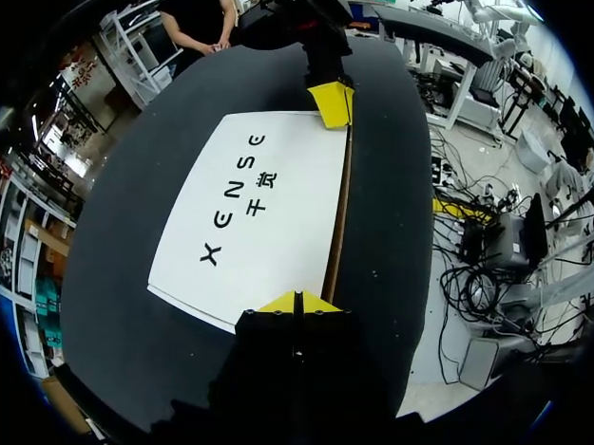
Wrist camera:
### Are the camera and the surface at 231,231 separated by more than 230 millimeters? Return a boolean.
false

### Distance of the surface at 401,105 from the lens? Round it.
21 centimeters

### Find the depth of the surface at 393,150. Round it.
19 centimeters

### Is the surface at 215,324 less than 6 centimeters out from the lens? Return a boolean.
false

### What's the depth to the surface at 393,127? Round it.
20 centimeters

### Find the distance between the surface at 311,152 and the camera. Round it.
15 centimeters

